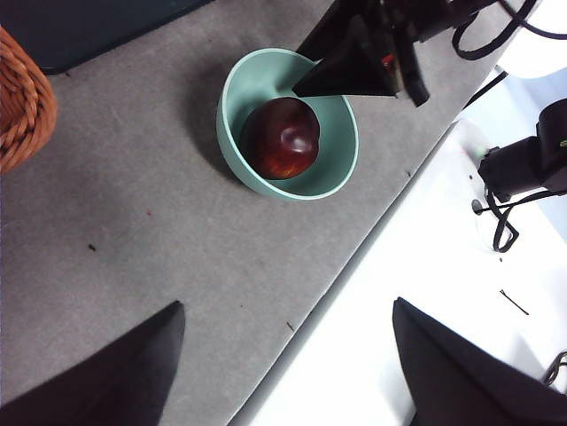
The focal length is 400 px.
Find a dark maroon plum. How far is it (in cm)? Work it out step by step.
Position in the image: (278, 145)
Edge pixels: (260, 106), (302, 170)
Size in the image = sqrt((302 - 260)**2 + (170 - 106)**2) = 77 px
Physical size ~ 5.8 cm
Distance from the camera = focal length * physical size / size in the image = 400 * 5.8 / 77 = 30.1 cm
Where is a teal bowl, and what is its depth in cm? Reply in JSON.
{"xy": [264, 75], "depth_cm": 32.7}
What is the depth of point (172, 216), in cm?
29.8
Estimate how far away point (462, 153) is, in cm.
49.8
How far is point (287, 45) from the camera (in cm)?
39.3
